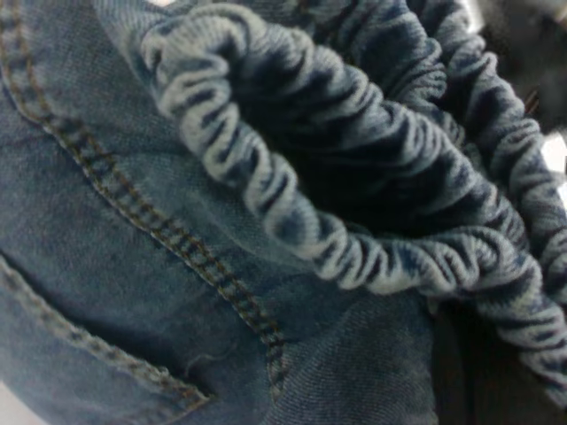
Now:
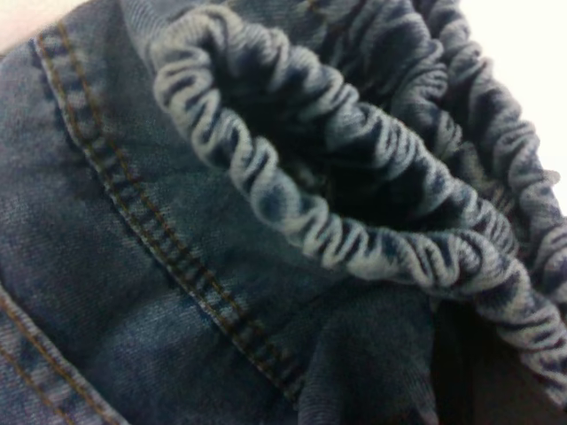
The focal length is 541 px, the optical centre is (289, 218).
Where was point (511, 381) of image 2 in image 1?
on the gripper
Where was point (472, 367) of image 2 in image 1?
on the gripper
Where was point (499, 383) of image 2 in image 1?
on the gripper
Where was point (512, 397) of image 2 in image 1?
on the gripper
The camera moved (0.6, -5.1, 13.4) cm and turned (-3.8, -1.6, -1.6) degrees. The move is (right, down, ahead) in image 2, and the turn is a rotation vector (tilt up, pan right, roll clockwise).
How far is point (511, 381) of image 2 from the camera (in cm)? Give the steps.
Match in image 1: it moves with the camera, so can't triangulate
Depth ≈ 9.3 cm
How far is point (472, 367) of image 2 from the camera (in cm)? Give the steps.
Match in image 1: it moves with the camera, so can't triangulate
Depth ≈ 9.8 cm
